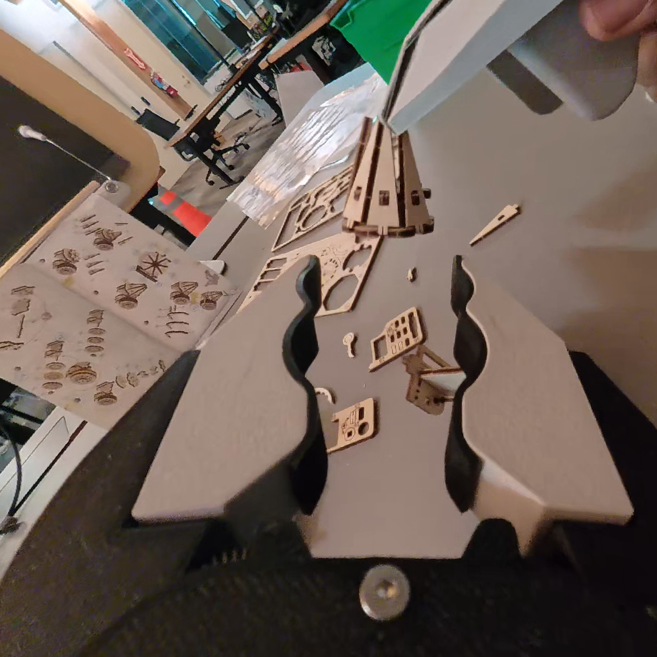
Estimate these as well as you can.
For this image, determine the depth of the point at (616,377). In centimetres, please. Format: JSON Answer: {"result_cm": 14.3}
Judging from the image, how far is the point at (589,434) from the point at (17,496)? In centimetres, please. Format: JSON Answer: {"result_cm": 60.5}
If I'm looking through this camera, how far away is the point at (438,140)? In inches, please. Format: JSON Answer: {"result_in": 13.7}
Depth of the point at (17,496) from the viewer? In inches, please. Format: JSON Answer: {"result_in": 20.6}
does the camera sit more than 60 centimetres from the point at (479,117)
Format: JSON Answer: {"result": false}
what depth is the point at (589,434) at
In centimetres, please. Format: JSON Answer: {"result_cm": 6.9}
